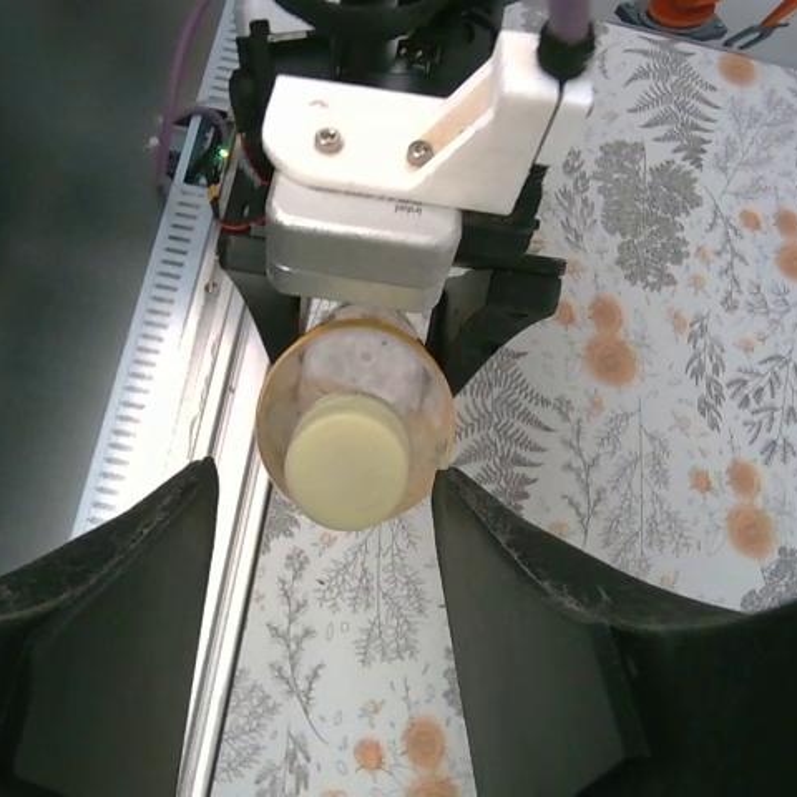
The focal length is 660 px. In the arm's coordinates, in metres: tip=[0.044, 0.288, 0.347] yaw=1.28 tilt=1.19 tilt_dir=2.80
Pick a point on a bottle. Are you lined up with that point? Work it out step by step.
Bottle: pixel (298, 391)
Spot straight below the gripper: (322, 482)
Error right in the picture ≈ -0.004 m
Error up in the picture ≈ 0.029 m
Picture right, in the arm's axes = (cos(yaw), sin(yaw)) = (cos(1.28), sin(1.28)) = (0.287, 0.958)
Picture up, in the arm's axes = (-sin(yaw), cos(yaw)) = (-0.958, 0.287)
Move = error right × picture right + error up × picture up = -0.004 × (0.287, 0.958) + 0.029 × (-0.958, 0.287) = (-0.029, 0.004) m
Target = tip + move = (0.044, 0.288) + (-0.029, 0.004) = (0.015, 0.292) m
Distance to move = √((-0.029)² + 0.004²) = 0.029 m
Lined up (within 0.02 m)? 0.029 ≥ 0.02, so no
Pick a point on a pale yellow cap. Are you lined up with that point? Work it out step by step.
Pale yellow cap: pixel (354, 460)
Spot straight below the gripper: (322, 482)
Error right in the picture ≈ 0.007 m
Error up in the picture ≈ 0.004 m
Picture right, in the arm's axes = (cos(yaw), sin(yaw)) = (cos(1.28), sin(1.28)) = (0.287, 0.958)
Picture up, in the arm's axes = (-sin(yaw), cos(yaw)) = (-0.958, 0.287)
Move = error right × picture right + error up × picture up = 0.007 × (0.287, 0.958) + 0.004 × (-0.958, 0.287) = (-0.002, 0.008) m
Target = tip + move = (0.044, 0.288) + (-0.002, 0.008) = (0.042, 0.296) m
Distance to move = √((-0.002)² + 0.008²) = 0.008 m
Lined up (within 0.02 m)? 0.008 < 0.02, so yes
